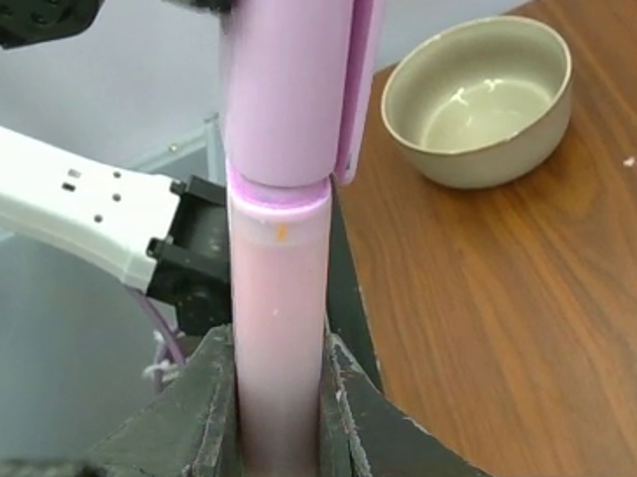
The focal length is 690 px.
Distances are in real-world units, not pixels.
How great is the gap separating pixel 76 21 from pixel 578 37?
47.0cm

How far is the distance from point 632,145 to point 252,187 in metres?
0.488

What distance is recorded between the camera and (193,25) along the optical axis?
658 millimetres

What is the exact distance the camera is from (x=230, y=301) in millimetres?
429

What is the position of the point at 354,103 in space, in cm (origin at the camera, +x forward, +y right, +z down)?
(9.0, 0.5, -1.7)

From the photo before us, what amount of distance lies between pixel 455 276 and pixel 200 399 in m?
0.424

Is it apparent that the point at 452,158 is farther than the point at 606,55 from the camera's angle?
No

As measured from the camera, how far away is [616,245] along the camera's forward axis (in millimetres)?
471

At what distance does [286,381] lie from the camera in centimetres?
10.8

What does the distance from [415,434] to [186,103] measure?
2.203 feet

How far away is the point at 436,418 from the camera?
1.478ft

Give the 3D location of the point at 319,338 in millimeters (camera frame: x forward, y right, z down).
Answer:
(109, 0, 16)

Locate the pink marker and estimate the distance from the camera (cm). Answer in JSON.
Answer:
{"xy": [277, 339], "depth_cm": 10.3}

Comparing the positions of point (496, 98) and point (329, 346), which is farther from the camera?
point (496, 98)

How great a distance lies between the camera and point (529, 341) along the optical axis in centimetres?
45.5

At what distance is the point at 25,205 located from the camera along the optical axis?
0.396 meters

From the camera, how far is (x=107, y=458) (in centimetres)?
7.8
